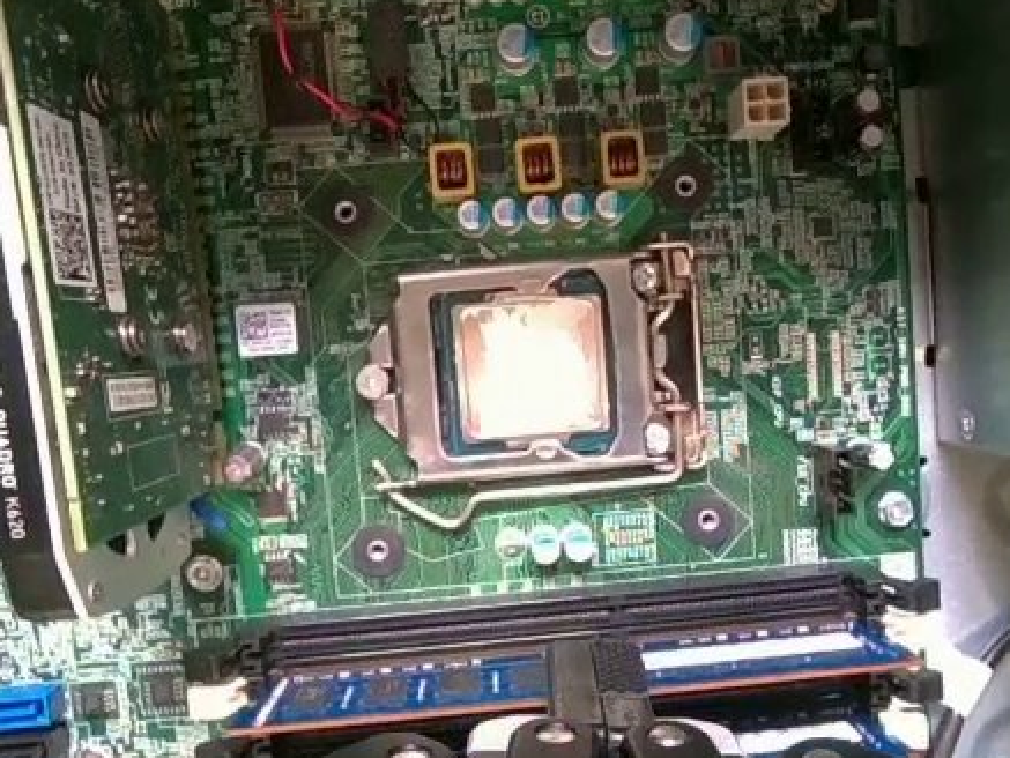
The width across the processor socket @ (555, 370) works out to 51 millimeters.
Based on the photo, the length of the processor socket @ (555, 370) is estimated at 73 millimeters.
